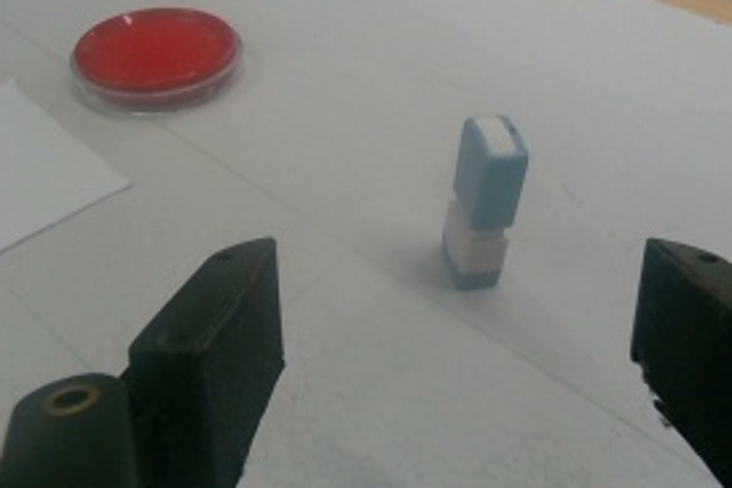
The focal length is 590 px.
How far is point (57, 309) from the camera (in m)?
0.196
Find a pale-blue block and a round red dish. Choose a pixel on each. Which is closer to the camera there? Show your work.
Pale-blue block: pixel (492, 148), depth ≈ 17.0 cm
Round red dish: pixel (156, 54), depth ≈ 28.3 cm
Comparison: 17.0 < 28.3
Closer to the camera: pale-blue block
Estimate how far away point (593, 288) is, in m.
0.216
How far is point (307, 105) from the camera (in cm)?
28.2
